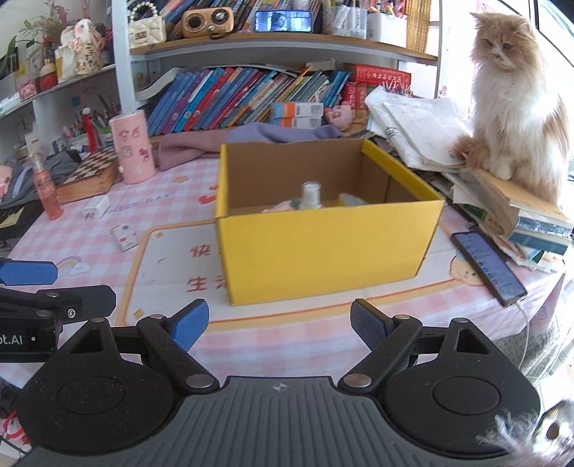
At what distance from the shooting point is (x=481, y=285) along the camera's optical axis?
0.304 m

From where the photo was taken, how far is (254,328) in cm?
27.1

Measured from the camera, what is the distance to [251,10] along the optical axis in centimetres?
54.9

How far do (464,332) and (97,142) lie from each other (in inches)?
35.64

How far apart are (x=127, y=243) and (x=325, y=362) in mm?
326

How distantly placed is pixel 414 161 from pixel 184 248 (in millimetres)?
465

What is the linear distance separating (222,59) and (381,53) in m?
0.529

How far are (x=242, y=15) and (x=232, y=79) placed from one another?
20.6 cm

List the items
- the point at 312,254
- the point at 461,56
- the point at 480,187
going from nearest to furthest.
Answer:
the point at 312,254 → the point at 480,187 → the point at 461,56

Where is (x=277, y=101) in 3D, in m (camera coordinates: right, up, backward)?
(-0.001, 0.405, -0.714)

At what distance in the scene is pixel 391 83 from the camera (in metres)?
0.726

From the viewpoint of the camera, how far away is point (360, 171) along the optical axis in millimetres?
444

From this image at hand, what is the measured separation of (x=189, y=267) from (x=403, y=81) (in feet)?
2.865

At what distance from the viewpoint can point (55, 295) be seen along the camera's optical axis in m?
0.096

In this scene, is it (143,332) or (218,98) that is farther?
(218,98)

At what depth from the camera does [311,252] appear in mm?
259

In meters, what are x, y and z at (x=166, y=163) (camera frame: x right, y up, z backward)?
(-0.275, 0.187, -0.604)

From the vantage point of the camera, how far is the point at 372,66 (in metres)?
0.703

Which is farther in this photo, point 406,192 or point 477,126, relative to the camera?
point 477,126

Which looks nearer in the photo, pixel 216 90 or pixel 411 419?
pixel 411 419

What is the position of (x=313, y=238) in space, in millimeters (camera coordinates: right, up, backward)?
(32, 1, -248)

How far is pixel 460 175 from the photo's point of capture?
1.525 feet

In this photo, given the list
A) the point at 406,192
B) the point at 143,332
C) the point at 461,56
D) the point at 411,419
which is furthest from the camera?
the point at 461,56
